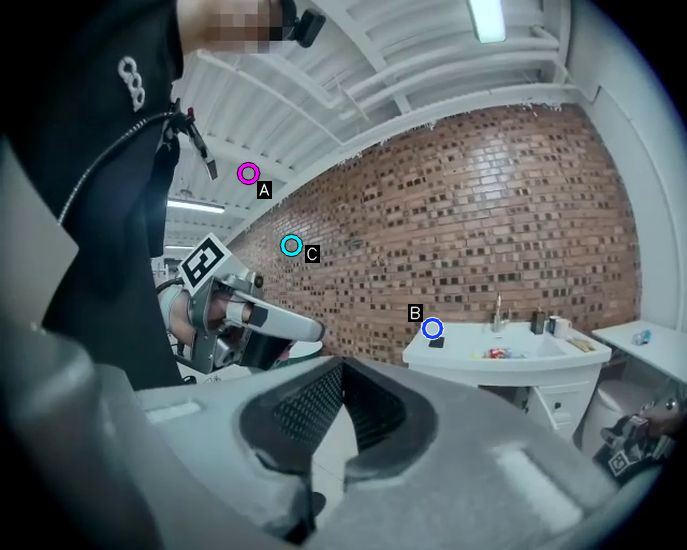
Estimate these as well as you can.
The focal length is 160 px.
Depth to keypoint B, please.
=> The distance between the lens and keypoint B is 1.01m.
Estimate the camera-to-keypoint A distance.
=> In this image, the depth of keypoint A is roughly 1.98m.
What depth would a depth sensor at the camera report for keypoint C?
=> Looking through the camera, keypoint C is about 2.04m away.
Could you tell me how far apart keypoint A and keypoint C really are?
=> Between keypoint A and keypoint C, the distance is 1.35m.
